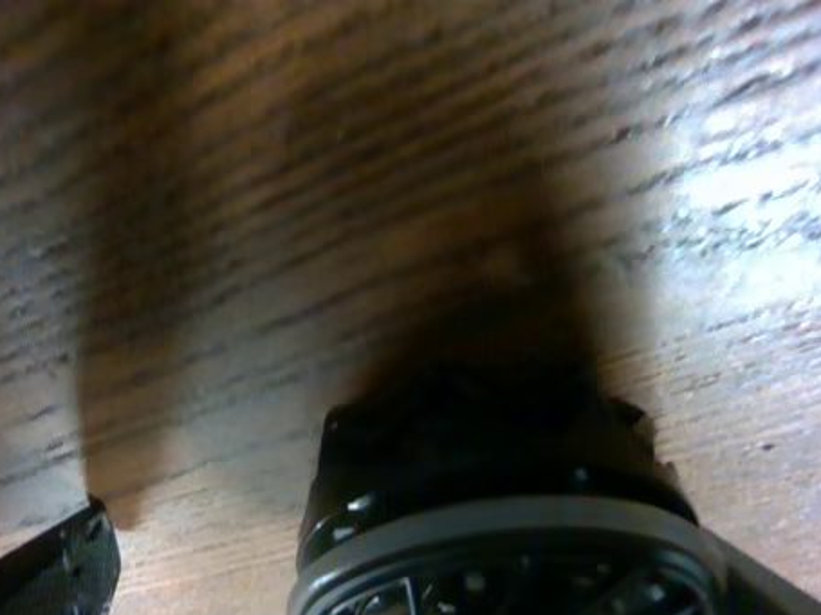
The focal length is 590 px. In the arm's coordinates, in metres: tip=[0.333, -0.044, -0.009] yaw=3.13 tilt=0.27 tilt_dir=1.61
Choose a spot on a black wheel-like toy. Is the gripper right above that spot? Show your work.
Black wheel-like toy: pixel (500, 540)
Spot straight below the gripper: (359, 521)
Offset right in the picture ≈ 0.015 m
Offset up in the picture ≈ 0.033 m, ignoring height (the point only appears below the landing spot because of the viewpoint)
Picture right, in the arm's axes = (cos(yaw), sin(yaw)) = (cos(3.13), sin(3.13)) = (-1.000, 0.012)
Picture up, in the arm's axes = (-sin(yaw), cos(yaw)) = (-0.012, -1.000)
Move = offset right * picture right + offset up * picture up = 0.015 * (-1.000, 0.012) + 0.033 * (-0.012, -1.000) = (-0.015, -0.033) m
Target = tip + move = (0.333, -0.044) + (-0.015, -0.033) = (0.318, -0.077) m
Length of the move = sqrt((-0.015)^2 + (-0.033)^2) = 0.036 m
Lined up (within 0.02 m)? 0.036 >= 0.02, so no
